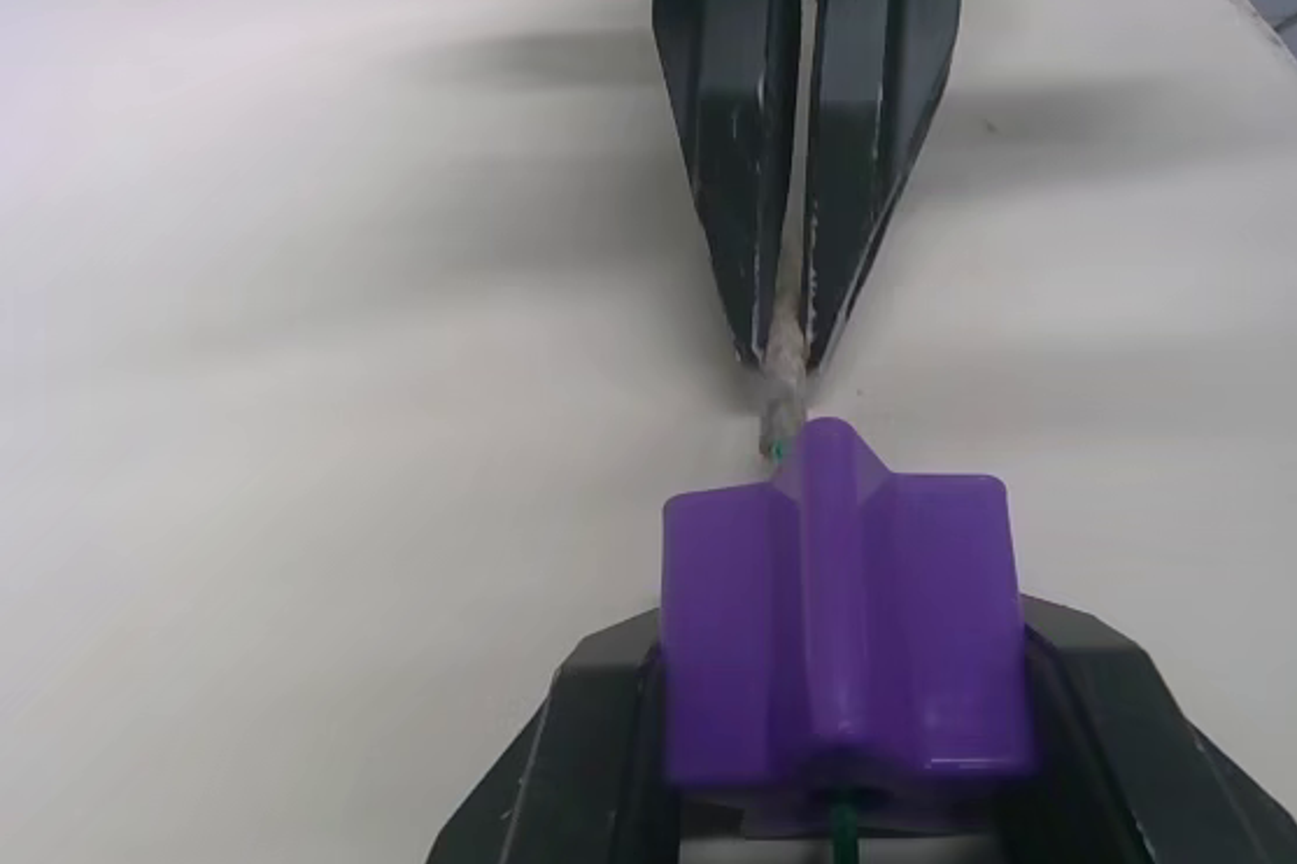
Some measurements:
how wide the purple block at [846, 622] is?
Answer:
3.0 cm
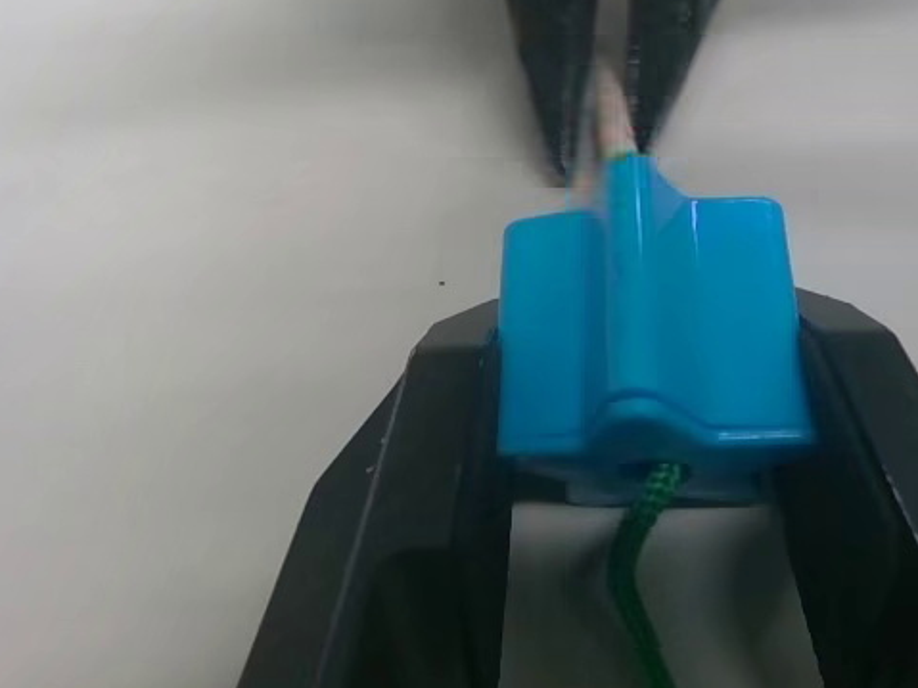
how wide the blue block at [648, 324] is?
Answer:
3.1 cm
